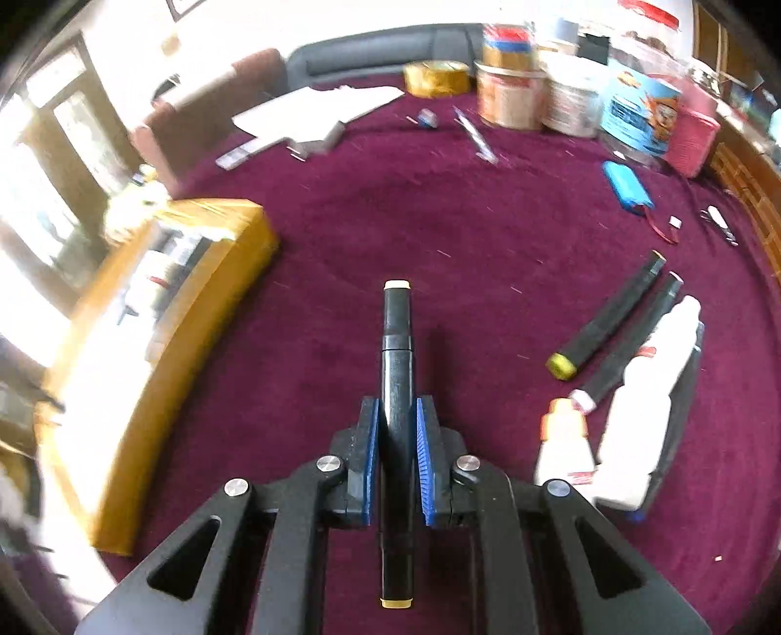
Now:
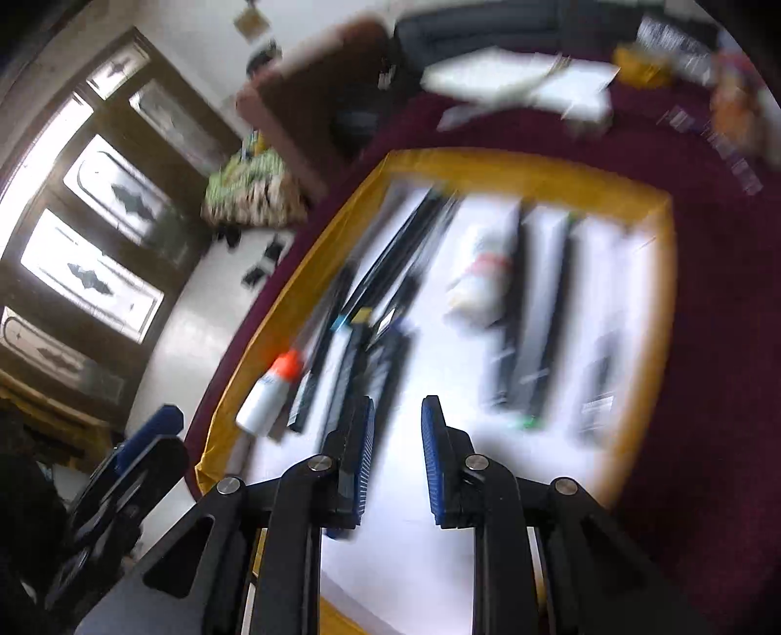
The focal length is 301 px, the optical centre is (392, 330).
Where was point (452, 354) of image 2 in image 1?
[149, 327]
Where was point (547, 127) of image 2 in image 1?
[284, 154]
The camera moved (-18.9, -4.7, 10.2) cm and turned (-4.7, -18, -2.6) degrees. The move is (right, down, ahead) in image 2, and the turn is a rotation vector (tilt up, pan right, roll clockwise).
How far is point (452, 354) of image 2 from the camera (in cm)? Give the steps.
Same point in image 1: (149, 327)
Lens distortion: too large to triangulate
Depth by eye ~ 17.8 cm
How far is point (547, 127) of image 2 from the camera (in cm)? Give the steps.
Same point in image 1: (284, 154)
Lens distortion: too large to triangulate
Depth by eye ~ 23.2 cm
